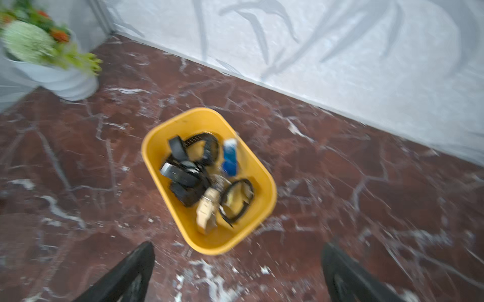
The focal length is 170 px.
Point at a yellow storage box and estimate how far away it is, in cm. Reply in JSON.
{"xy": [197, 121], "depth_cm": 37.9}
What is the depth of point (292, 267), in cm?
29.0
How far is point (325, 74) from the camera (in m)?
0.437
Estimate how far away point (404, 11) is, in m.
0.306
